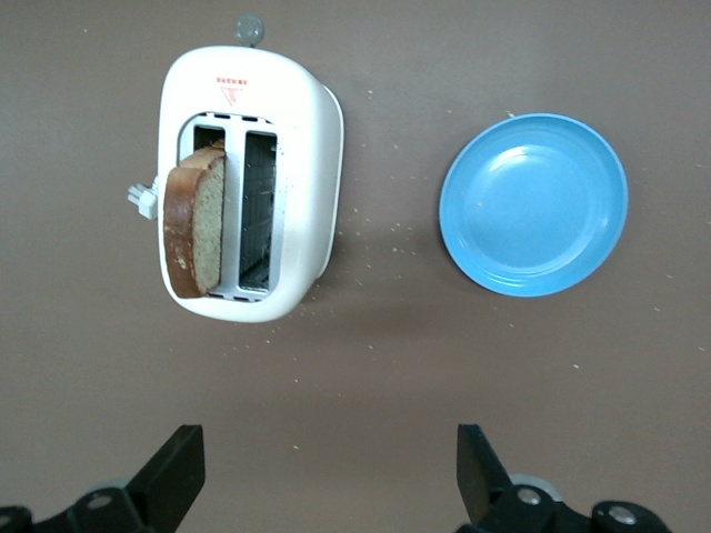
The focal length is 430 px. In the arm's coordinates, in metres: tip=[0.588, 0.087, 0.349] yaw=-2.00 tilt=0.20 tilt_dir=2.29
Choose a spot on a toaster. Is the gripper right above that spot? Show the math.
Toaster: at (249, 183)
Spot straight below the gripper: (375, 241)
Error right in the image ≈ -0.096 m
Error up in the image ≈ 0.080 m
Image right, in the arm's axes = (cos(yaw), sin(yaw)) = (cos(-2.00), sin(-2.00)) = (-0.416, -0.909)
Image up, in the arm's axes = (-sin(yaw), cos(yaw)) = (0.909, -0.416)
Move = error right × image right + error up × image up = -0.096 × (-0.416, -0.909) + 0.080 × (0.909, -0.416) = (0.113, 0.054) m
New position = tip + move = (0.588, 0.087) + (0.113, 0.054) = (0.701, 0.141) m
Distance to move = √(0.113² + 0.054²) = 0.125 m
Lined up (within 0.02 m)? 0.125 ≥ 0.02, so no
